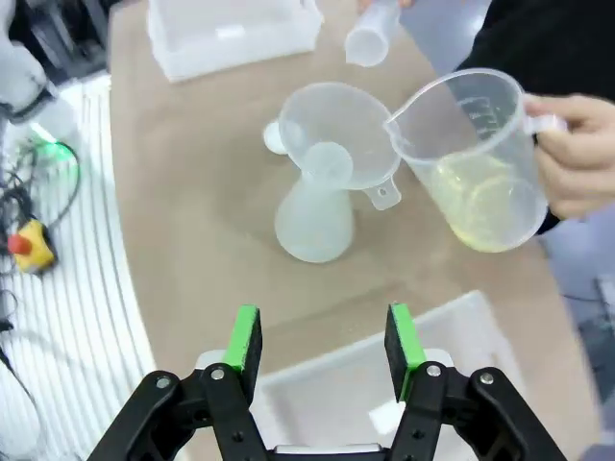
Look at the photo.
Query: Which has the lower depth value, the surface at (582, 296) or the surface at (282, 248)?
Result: the surface at (282, 248)
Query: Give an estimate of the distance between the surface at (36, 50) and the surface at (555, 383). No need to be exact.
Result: 284 cm
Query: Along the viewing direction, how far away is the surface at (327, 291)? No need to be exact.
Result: 44 cm
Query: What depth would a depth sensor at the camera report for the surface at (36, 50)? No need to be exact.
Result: 153 cm
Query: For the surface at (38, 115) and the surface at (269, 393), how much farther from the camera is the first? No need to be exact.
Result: 15 cm
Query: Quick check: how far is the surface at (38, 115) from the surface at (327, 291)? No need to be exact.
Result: 68 cm
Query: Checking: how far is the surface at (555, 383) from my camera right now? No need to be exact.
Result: 41 cm
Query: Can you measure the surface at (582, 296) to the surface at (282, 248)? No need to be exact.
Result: 191 cm
